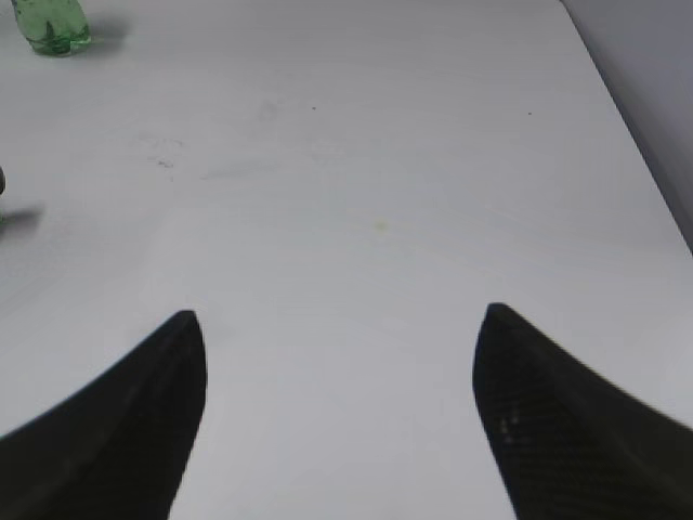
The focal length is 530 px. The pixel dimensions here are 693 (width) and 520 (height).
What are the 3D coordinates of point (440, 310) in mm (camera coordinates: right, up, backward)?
(62, -47, -358)

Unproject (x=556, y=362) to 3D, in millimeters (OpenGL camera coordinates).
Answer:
(36, -21, -93)

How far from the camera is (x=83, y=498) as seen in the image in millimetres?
65

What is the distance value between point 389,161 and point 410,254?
9.5 cm

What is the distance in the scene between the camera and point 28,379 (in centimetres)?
31.9

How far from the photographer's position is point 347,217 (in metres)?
0.404

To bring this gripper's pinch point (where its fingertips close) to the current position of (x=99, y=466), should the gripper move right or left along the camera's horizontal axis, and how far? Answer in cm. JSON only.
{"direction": "left", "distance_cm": 3.1}

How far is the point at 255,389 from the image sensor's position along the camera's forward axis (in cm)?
32.0

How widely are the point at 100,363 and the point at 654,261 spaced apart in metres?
0.384

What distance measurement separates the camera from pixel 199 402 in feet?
0.377

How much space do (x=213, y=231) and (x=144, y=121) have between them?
140mm

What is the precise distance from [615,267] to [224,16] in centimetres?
44.8

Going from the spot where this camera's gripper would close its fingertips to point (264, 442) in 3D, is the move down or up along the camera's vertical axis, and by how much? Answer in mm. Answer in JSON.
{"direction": "down", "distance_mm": 89}

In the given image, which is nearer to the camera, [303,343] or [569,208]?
[303,343]

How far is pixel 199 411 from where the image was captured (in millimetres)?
115

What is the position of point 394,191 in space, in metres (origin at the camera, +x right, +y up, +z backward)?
(0.036, 0.039, -0.422)

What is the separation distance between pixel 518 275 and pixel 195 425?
30.6 cm

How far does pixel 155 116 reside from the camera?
465 millimetres

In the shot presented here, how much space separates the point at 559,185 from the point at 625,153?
0.077 meters

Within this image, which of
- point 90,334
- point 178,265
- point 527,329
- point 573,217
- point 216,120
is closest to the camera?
point 527,329

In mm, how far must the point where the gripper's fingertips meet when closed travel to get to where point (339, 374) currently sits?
215

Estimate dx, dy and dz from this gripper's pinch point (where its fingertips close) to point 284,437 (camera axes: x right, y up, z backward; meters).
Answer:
(-0.036, -0.087, -0.183)

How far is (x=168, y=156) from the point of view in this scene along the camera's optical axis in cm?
43.6

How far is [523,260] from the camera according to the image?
1.265 feet

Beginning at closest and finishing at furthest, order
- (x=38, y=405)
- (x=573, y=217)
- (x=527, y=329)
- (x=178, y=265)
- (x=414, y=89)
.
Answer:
(x=527, y=329)
(x=38, y=405)
(x=178, y=265)
(x=573, y=217)
(x=414, y=89)

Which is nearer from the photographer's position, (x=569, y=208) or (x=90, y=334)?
(x=90, y=334)
